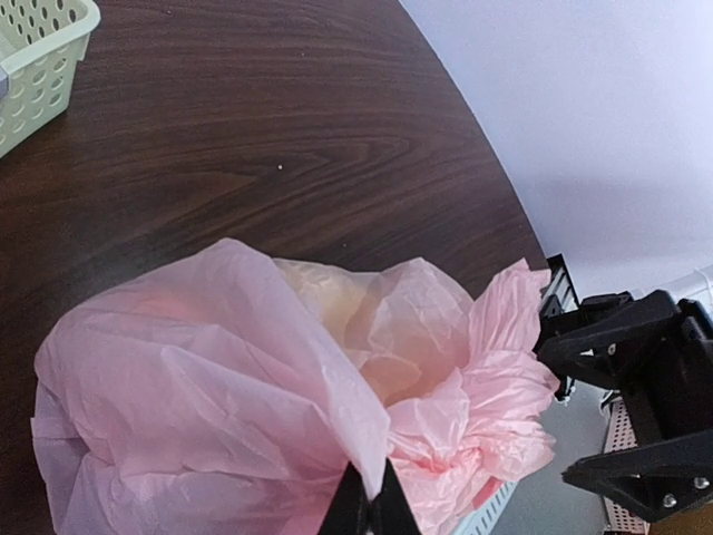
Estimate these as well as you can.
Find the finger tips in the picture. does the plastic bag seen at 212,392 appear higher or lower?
higher

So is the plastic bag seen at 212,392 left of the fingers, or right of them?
left

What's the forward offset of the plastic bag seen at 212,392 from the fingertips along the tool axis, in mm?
20mm

